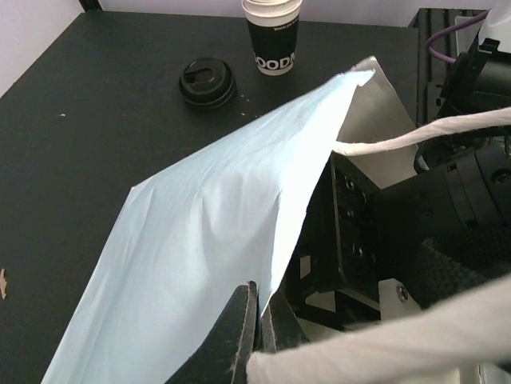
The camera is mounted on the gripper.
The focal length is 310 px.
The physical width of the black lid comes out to 82 mm.
